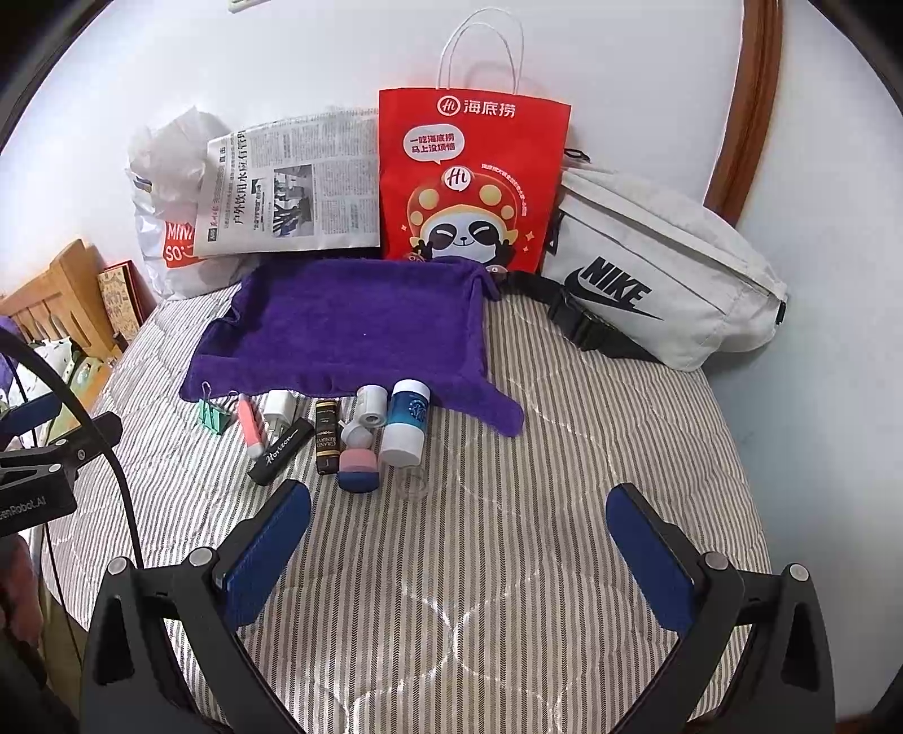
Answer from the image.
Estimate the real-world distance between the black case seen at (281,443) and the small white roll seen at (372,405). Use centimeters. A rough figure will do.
Roughly 10 cm.
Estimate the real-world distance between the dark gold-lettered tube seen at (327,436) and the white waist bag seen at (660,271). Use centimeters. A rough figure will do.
Roughly 41 cm.
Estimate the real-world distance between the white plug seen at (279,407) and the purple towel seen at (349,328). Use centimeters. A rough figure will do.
Roughly 14 cm.
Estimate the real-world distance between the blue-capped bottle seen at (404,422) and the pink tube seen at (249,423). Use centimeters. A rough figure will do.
Roughly 17 cm.
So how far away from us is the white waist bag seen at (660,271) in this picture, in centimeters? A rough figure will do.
About 35 cm.
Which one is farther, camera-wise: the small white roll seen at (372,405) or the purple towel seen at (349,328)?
That's the purple towel.
